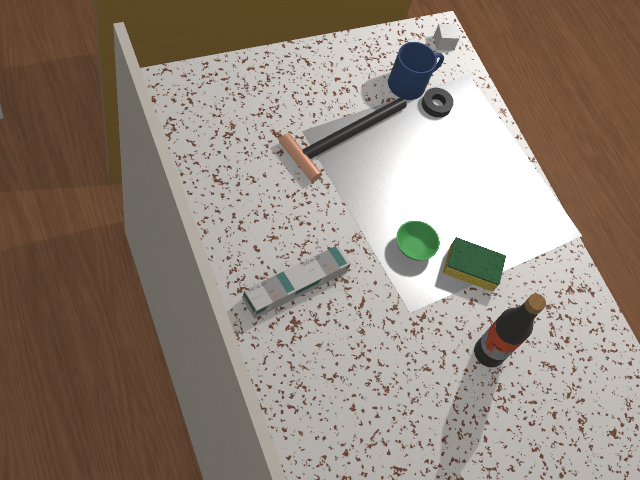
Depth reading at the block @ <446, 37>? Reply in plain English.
1.91 m or so.
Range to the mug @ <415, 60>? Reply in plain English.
The depth is 1.87 m.
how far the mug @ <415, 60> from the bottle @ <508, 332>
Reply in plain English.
About 0.68 m apart.
